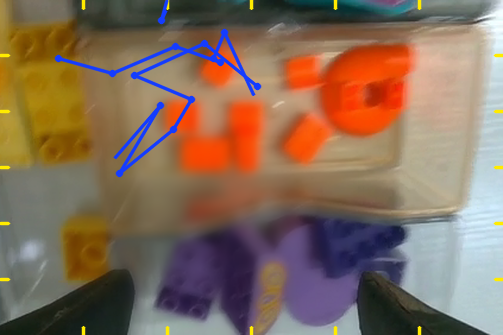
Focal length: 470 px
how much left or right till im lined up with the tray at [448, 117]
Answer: 9.1 centimeters right
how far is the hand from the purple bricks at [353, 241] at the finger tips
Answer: approximately 10.0 centimeters
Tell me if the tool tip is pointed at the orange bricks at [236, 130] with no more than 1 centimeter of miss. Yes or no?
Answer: no
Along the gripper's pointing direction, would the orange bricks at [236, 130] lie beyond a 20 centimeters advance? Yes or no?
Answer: no
